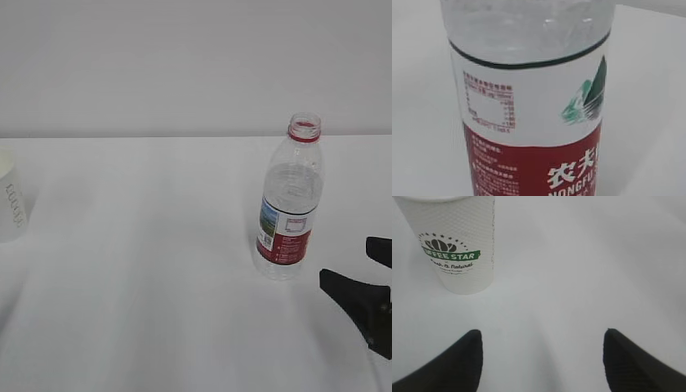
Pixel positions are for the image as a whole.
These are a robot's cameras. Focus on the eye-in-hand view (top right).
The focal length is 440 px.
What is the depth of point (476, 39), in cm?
14.6
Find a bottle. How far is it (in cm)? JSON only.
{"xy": [530, 117], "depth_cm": 16.0}
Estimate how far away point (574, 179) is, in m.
0.19
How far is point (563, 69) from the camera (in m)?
0.15
